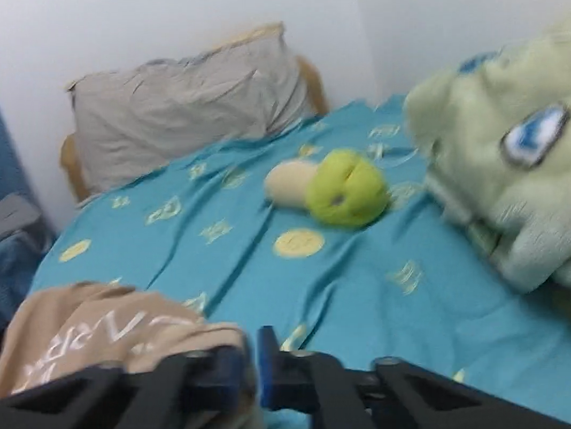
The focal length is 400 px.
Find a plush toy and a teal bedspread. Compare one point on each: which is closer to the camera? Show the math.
Plush toy: pixel (329, 190), depth ≈ 54.0 cm
Teal bedspread: pixel (345, 272), depth ≈ 44.9 cm
Depths: 44.9 < 54.0
Answer: teal bedspread
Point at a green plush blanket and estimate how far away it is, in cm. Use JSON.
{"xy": [558, 176], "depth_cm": 22.1}
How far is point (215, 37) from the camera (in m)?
1.168
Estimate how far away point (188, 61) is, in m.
1.113
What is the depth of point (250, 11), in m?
1.150
